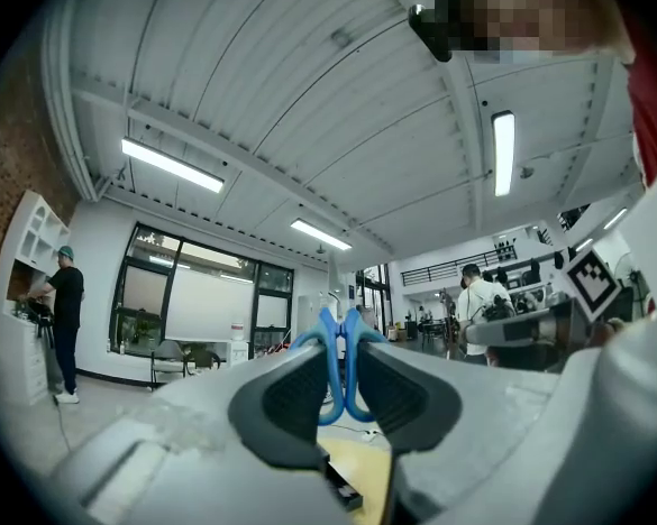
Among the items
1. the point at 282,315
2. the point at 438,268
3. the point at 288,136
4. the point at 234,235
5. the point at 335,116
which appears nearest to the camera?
the point at 335,116

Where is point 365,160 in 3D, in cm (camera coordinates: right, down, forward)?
(39.2, -109.4, 162.5)

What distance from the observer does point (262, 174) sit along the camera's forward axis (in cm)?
157.2

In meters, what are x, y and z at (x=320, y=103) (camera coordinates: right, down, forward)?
(-0.077, -1.304, 1.077)

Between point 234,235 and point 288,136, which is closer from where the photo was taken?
point 288,136

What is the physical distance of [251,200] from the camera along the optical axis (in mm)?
2235

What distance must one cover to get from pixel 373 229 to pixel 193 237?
333.2 centimetres

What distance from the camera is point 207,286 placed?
9.118 ft

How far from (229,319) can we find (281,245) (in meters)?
1.851

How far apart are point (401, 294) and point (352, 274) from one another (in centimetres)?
311.4

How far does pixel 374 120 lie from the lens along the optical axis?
47.01 inches

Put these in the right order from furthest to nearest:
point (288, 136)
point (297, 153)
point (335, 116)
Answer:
point (297, 153) > point (288, 136) > point (335, 116)

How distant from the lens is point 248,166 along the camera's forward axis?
1.464 metres

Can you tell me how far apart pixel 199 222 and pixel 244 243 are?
0.927 metres

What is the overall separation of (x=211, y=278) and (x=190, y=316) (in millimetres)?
797

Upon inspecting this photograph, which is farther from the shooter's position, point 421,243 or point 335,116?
point 421,243

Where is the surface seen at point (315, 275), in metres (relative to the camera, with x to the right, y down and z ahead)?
(-0.356, 0.344, 4.456)

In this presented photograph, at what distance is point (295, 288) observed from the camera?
3.990 metres

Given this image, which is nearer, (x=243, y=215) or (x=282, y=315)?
(x=243, y=215)

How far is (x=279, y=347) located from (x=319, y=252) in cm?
226.1

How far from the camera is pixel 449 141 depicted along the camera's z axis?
1.255m

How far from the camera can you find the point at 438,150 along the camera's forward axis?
4.540ft

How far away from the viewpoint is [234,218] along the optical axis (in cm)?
264.9
